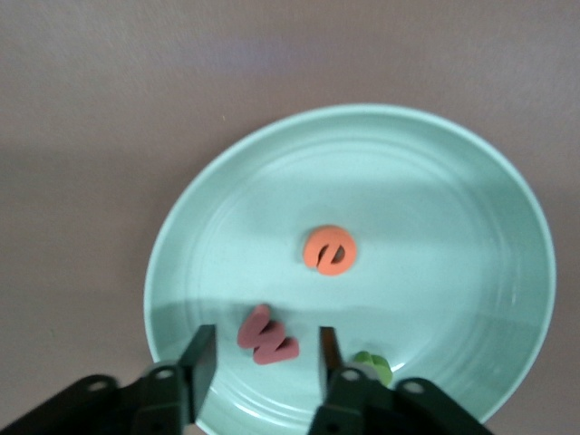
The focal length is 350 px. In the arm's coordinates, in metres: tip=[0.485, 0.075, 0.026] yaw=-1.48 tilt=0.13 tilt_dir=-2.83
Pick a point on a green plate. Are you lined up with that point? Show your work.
Green plate: at (446, 294)
Going straight down, the gripper lands at: (270, 322)
Error right in the image ≈ 0.095 m
Error up in the image ≈ 0.011 m
Image right, in the arm's axes = (cos(yaw), sin(yaw)) = (cos(-1.48), sin(-1.48)) = (0.091, -0.996)
Image up, in the arm's axes = (-sin(yaw), cos(yaw)) = (0.996, 0.091)
Move = error right × image right + error up × image up = 0.095 × (0.091, -0.996) + 0.011 × (0.996, 0.091) = (0.020, -0.094) m
Target = tip + move = (0.485, 0.075) + (0.020, -0.094) = (0.505, -0.019) m
Length of the move = √(0.020² + (-0.094)²) = 0.096 m
Lined up (within 0.02 m)? 0.096 ≥ 0.02, so no
